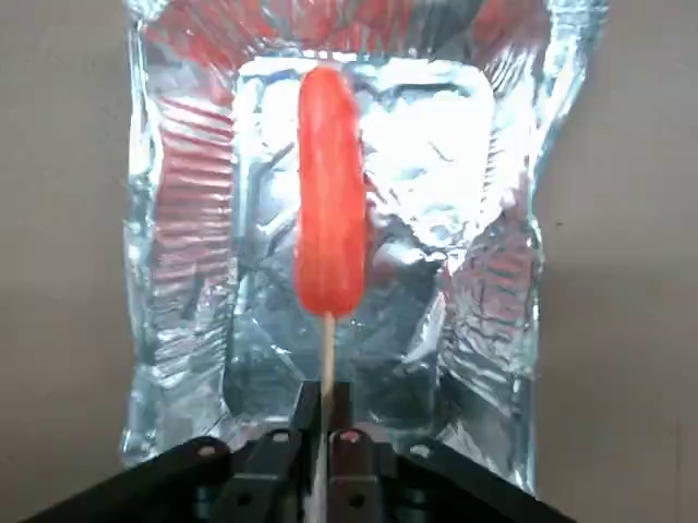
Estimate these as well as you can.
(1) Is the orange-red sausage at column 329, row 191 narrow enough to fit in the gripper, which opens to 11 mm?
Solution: No.
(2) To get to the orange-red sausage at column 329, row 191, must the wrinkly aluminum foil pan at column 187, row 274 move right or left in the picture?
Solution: Right.
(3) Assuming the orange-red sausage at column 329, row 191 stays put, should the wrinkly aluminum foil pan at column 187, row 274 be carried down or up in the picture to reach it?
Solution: Up.
